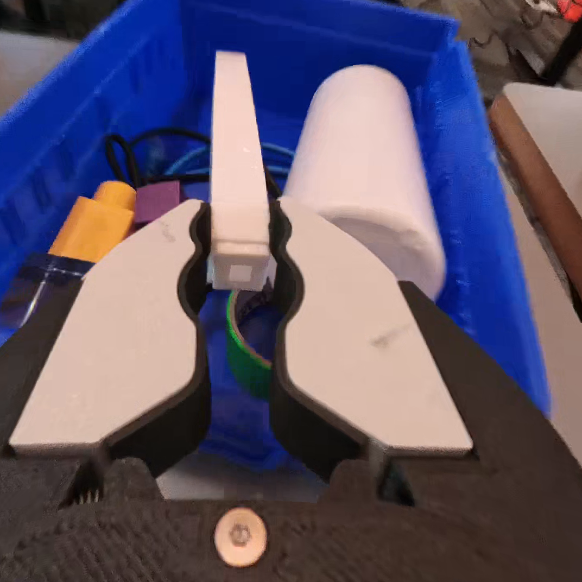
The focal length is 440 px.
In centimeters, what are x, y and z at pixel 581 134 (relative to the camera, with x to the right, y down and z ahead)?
(25.2, -14.4, 40.3)

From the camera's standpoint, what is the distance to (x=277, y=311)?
257mm

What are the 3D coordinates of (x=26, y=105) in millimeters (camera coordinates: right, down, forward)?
(-117, -83, 170)

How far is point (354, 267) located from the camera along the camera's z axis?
0.101 m

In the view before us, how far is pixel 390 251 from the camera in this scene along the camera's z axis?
174mm

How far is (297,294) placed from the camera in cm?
9.3

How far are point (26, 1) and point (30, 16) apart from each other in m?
0.058

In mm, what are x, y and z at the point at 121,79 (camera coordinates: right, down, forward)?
(-106, -133, 244)

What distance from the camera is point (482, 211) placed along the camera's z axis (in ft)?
0.651

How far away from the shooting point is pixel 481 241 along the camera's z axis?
0.193 meters

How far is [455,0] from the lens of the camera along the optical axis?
2.443m

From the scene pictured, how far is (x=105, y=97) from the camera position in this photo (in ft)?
0.752

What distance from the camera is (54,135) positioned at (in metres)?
0.195
